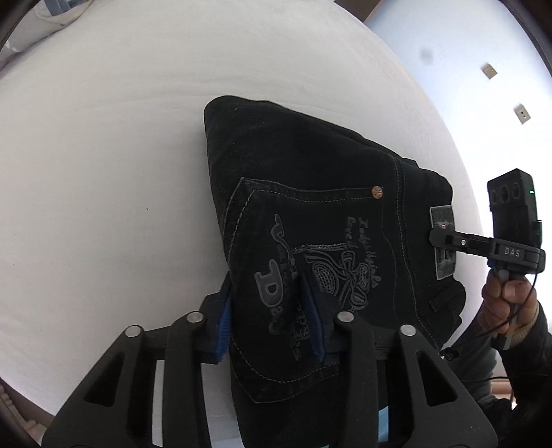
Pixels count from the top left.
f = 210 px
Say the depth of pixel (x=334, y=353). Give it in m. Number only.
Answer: 0.066
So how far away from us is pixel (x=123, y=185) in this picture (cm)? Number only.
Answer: 14.8
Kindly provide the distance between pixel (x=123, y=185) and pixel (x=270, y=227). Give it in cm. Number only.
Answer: 13.3
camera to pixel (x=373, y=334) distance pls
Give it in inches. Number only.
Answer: 2.6
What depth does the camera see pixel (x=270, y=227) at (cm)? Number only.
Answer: 12.6
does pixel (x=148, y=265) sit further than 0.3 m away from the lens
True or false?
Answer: false
